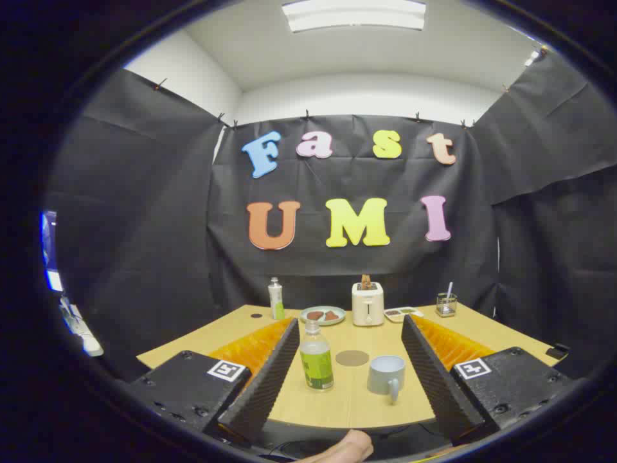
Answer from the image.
**Question:** The pale blue cup near [385, 375] and the point at [337, 191]: which one is nearer to the camera?
**Answer:** pale blue cup near [385, 375]

**Question:** Which is closest to the camera between the plate near [322, 315] and the white toaster near [367, 304]?
**Answer:** white toaster

**Question:** In the actual world, the white toaster near [367, 304] is how far from the round brown coaster near [352, 357], in inches? Leave out the unit.
**Answer:** 11.1

**Question:** Judging from the image, how far is the pale blue cup near [385, 375] from the plate near [322, 315], in inches? Leave out the unit.
**Answer:** 23.8

**Question:** Given the bottle near [316, 357] and the round brown coaster near [352, 357], return the one farther from the camera.
**Answer:** round brown coaster

**Question:** closer to camera: the point at [364, 220] or the point at [415, 376]?
**Answer:** point at [415, 376]

**Question:** What distance separates the point at [353, 326] from the camera, in inches? Leave out the unit.
**Answer:** 29.4

